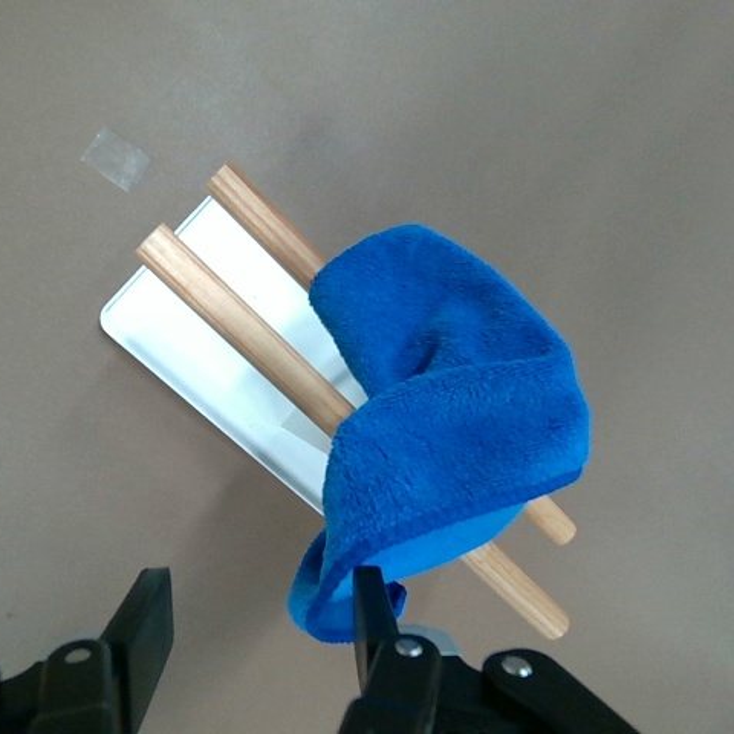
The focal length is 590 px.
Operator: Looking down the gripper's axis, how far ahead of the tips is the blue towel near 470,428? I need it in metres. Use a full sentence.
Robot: The along-axis distance from the fingertips to the blue towel near 470,428 works out to 0.021 meters.
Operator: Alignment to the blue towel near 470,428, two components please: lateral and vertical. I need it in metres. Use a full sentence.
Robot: Relative to where the gripper currently aims, the blue towel near 470,428 lies 0.062 meters to the right and 0.044 meters up.
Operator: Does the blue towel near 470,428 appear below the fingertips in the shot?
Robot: No.
